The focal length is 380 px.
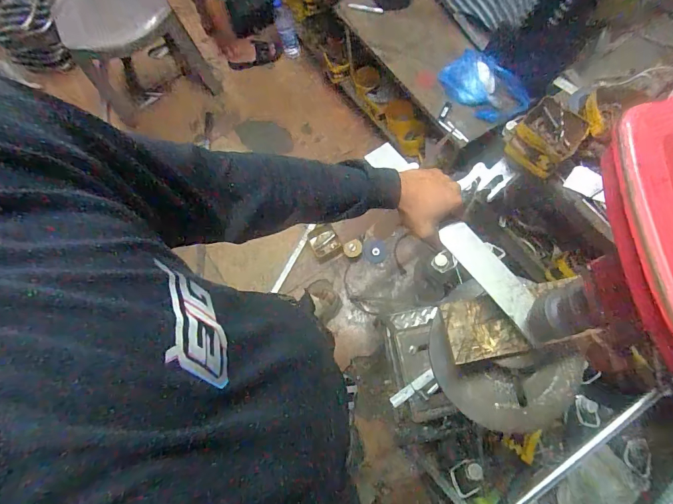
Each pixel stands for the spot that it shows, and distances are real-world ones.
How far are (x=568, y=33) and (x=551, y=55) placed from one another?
2.96 inches

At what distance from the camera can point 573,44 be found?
1.106 meters

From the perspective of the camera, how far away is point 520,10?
1288 mm

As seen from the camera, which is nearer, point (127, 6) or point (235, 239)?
point (235, 239)

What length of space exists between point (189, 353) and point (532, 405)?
0.549m

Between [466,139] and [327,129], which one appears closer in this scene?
[466,139]

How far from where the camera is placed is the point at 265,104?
1943mm

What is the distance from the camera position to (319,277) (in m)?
1.633

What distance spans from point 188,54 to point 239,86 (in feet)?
0.903

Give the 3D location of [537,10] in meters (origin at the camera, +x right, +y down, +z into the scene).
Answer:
(0.641, -0.768, 1.140)

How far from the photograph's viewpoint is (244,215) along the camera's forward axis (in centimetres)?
48.1

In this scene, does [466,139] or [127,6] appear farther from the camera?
[127,6]

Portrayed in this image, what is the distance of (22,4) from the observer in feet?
5.913

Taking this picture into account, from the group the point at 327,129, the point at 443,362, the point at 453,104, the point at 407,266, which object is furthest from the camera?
the point at 327,129

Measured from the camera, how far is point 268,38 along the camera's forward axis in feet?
6.128

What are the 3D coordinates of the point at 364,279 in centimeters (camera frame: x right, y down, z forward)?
(12.2, 11.5, 156.7)

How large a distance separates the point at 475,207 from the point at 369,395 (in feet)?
2.653

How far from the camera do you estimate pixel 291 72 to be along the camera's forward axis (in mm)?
1838

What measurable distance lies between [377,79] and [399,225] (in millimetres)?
593

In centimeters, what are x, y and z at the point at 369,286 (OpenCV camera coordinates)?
(14.3, 14.5, 155.2)

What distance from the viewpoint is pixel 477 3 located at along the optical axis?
4.347 feet

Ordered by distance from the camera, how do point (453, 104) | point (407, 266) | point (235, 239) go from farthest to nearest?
point (407, 266) → point (453, 104) → point (235, 239)

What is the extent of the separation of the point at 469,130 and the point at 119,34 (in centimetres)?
155.7
